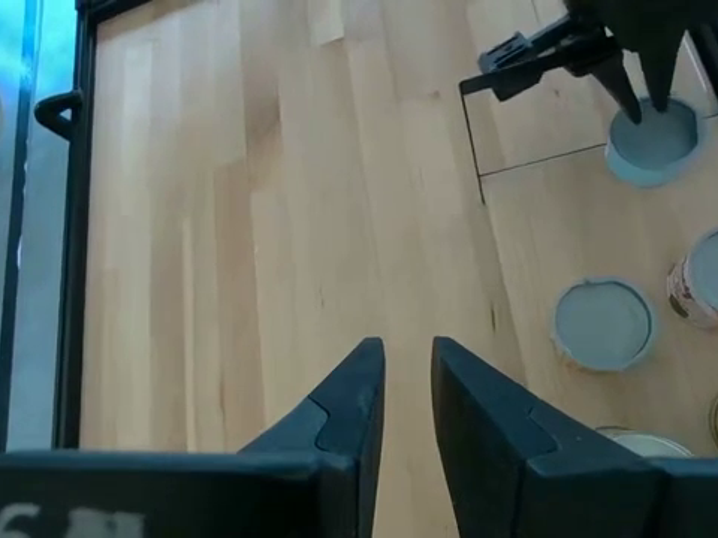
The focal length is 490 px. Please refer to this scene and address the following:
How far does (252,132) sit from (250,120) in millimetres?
18

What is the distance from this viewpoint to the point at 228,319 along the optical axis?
1.749 feet

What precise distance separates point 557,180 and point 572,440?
1.296 ft

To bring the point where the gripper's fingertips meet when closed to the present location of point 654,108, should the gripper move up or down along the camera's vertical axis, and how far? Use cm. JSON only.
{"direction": "up", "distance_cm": 13.6}

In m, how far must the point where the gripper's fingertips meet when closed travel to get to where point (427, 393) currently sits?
0.353

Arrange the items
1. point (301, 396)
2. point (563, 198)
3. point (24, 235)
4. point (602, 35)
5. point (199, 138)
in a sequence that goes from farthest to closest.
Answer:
1. point (24, 235)
2. point (199, 138)
3. point (301, 396)
4. point (563, 198)
5. point (602, 35)

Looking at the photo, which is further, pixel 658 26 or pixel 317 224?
pixel 317 224

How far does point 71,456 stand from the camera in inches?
1.40

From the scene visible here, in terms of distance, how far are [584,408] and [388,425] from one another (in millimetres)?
172

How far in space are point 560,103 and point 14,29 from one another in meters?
2.859

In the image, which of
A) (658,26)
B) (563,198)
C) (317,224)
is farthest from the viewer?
(317,224)

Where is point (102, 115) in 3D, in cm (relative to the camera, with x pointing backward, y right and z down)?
(-68.5, -36.4, -21.8)

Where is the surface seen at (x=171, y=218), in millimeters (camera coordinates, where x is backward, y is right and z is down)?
(-596, -231, -62)

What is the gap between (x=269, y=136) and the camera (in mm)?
581

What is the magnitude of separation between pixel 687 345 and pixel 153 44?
0.740 metres

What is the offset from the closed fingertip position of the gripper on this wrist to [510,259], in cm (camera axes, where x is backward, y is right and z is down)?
(-30.1, 11.8, -2.8)

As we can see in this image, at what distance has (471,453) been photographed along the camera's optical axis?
7.7cm

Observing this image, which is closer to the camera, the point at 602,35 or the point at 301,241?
the point at 602,35

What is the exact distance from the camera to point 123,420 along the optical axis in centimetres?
54.2

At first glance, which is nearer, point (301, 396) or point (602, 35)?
point (602, 35)

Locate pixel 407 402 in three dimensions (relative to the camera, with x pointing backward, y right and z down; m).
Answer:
(-0.449, 0.045, 0.125)

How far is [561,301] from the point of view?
33.8cm

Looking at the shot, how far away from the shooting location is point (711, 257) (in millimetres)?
316

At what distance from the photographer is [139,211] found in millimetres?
616

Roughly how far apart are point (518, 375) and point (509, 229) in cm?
12.9

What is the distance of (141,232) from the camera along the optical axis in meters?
0.606

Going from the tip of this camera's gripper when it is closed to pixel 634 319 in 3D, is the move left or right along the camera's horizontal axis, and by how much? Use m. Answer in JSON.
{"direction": "right", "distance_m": 0.175}
